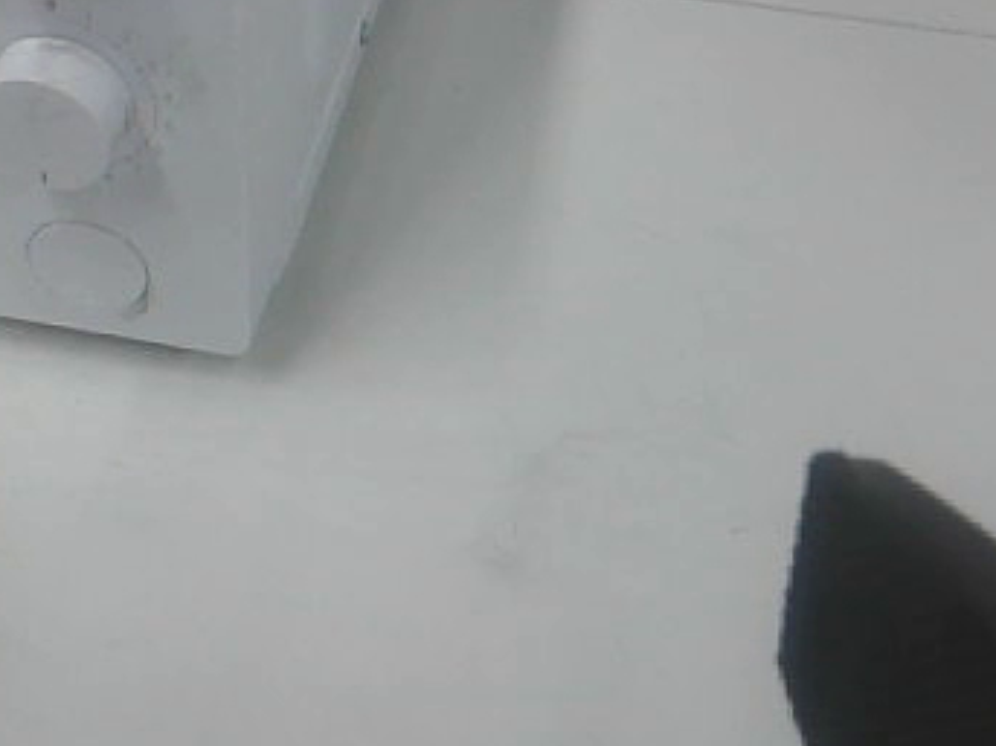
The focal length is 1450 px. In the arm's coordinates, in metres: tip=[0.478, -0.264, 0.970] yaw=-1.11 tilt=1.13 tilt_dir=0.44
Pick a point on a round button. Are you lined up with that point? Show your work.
Round button: at (88, 268)
Spot straight below the gripper: below the image
Offset right in the image: about -0.065 m
Offset up in the image: about 0.208 m
Image right, in the arm's axes = (cos(yaw), sin(yaw)) = (cos(-1.11), sin(-1.11)) = (0.445, -0.896)
Image up, in the arm's axes = (-sin(yaw), cos(yaw)) = (0.896, 0.445)
Move = offset right * image right + offset up * image up = -0.065 * (0.445, -0.896) + 0.208 * (0.896, 0.445) = (0.157, 0.151) m
Goal = tip + move = (0.478, -0.264) + (0.157, 0.151) = (0.635, -0.113) m
Distance to move = sqrt(0.157^2 + 0.151^2) = 0.218 m
Lined up (within 0.02 m)? 0.218 >= 0.02, so no
